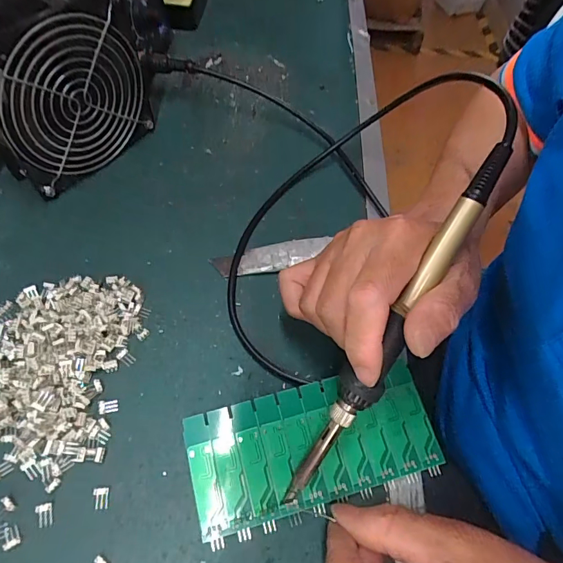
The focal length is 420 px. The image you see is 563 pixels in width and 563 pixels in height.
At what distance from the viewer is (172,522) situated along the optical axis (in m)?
0.226

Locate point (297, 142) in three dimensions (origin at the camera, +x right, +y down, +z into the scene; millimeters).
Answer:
(14, -128, 386)

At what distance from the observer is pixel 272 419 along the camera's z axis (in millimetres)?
244

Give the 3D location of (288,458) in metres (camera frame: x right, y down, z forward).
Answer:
(0.004, 0.100, 0.236)

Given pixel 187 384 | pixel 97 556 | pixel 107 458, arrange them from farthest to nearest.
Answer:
pixel 187 384
pixel 107 458
pixel 97 556

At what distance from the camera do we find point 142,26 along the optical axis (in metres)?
0.384

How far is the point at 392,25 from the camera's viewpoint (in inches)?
70.61

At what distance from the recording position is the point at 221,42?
1.460 ft

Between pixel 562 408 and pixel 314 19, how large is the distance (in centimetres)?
52.7

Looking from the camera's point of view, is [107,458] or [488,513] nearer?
[107,458]

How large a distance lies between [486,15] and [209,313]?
2.542 meters

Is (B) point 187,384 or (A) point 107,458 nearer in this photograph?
(A) point 107,458

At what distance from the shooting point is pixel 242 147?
1.257 ft

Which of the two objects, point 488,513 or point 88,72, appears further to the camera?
point 488,513

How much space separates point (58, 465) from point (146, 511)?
0.056 meters

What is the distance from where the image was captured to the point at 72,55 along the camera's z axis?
281 mm

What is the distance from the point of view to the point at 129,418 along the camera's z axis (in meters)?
0.252

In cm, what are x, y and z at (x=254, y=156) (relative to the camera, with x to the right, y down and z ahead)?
(-2.4, -11.1, 37.6)

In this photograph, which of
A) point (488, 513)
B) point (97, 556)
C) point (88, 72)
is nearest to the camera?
point (97, 556)

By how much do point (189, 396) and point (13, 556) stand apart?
0.114 m

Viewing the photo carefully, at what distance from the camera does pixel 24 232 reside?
316mm

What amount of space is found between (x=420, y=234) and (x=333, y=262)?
4.7cm

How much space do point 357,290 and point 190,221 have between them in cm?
18.1
